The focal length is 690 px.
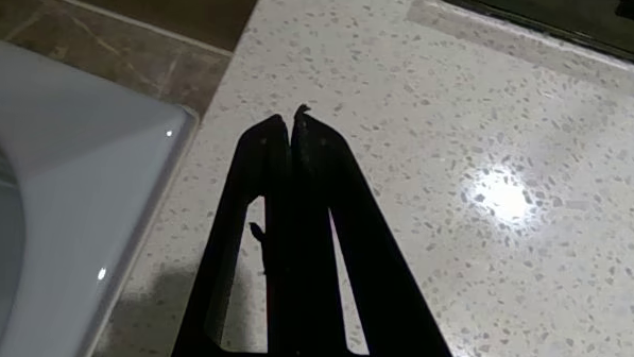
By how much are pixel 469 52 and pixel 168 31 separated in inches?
15.02

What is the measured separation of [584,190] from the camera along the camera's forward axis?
38.9 centimetres

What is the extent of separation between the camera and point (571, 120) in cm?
40.0

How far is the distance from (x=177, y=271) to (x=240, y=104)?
104 millimetres

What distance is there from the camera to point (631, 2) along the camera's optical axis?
356mm

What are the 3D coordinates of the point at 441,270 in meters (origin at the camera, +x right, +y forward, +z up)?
(0.064, 0.378, -0.049)

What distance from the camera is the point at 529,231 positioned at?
15.10 inches

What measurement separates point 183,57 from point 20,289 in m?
0.276

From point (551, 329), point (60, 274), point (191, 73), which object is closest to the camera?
point (551, 329)

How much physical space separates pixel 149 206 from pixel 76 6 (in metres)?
0.253

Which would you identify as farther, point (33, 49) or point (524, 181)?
point (33, 49)

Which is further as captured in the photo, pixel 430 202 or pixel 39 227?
pixel 39 227

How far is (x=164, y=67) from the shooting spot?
2.256 ft

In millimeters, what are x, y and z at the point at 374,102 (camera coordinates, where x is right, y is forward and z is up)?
(31, 404, 44)

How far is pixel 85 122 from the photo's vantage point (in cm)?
64.3

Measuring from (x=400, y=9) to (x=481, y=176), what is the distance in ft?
0.366

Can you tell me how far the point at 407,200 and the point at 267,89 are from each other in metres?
0.103

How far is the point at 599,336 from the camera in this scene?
0.369 meters

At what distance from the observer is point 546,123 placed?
399 mm

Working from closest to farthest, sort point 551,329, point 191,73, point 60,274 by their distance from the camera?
point 551,329 → point 60,274 → point 191,73

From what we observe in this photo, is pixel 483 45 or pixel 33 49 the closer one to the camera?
pixel 483 45

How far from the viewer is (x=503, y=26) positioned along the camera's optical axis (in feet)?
1.363

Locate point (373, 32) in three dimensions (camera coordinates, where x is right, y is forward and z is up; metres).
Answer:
(0.032, 0.416, 0.087)
